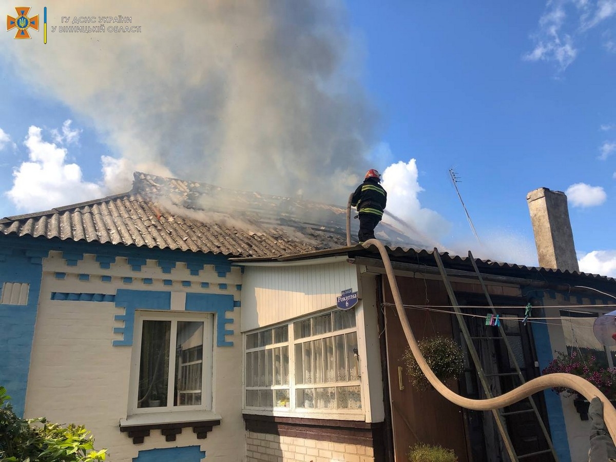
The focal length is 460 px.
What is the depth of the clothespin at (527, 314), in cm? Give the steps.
Edges: (529, 302), (525, 324)
Physical size ~ 25.6 cm
Size in pixels = sqrt((529 - 525)**2 + (324 - 302)**2) = 22 px
Distance = focal length * physical size / size in pixels = 460 * 25.6 / 22 = 535.3 cm
